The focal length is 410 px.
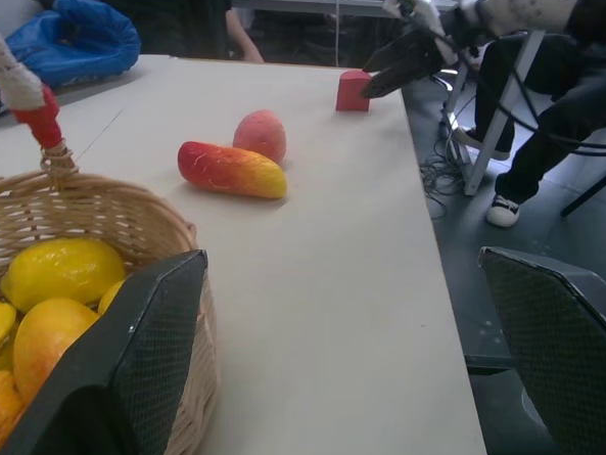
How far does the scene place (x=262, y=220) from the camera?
1.357 ft

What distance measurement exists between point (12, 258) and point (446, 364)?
32.4 centimetres

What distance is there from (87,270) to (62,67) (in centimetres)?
49.8

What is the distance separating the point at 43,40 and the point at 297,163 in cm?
51.8

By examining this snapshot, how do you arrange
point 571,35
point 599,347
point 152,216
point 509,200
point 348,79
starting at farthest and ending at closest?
point 509,200 → point 348,79 → point 571,35 → point 152,216 → point 599,347

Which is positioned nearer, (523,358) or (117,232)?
(523,358)

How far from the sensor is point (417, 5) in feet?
1.482

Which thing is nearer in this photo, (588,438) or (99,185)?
(588,438)

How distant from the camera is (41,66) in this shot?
24.36 inches

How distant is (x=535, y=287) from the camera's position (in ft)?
0.262

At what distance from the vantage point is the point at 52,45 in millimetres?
670

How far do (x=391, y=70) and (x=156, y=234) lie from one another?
1.254ft

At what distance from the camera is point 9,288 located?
10.77 inches

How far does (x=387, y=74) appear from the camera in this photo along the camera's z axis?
52.2 centimetres

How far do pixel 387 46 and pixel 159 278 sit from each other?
20.20 inches

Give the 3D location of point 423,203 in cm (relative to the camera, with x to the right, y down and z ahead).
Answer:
(13.1, -2.6, 44.3)

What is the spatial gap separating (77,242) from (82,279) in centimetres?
3.0

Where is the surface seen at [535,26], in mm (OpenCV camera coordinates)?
(242, -210, 422)

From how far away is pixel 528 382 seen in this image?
83 mm

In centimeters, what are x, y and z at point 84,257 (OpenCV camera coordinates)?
(-15.6, 2.1, 28.4)

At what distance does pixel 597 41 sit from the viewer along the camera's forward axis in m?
0.390

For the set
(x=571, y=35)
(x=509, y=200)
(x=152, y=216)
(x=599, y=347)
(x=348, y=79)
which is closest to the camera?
(x=599, y=347)

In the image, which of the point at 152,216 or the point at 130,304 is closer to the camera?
the point at 130,304
